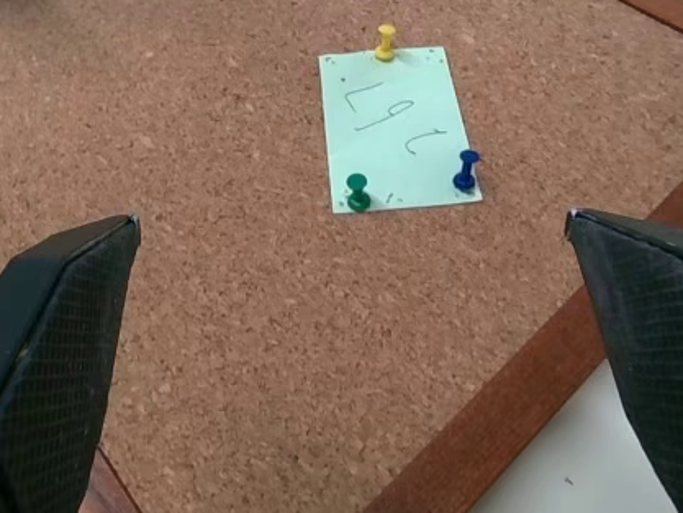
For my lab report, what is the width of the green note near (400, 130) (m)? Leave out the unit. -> 0.050
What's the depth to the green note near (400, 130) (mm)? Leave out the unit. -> 236
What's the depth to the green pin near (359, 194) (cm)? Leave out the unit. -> 21.9
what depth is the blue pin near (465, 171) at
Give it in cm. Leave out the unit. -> 22.0
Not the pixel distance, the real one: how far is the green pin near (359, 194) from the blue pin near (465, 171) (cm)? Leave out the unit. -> 3.7
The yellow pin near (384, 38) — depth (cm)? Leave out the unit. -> 25.4
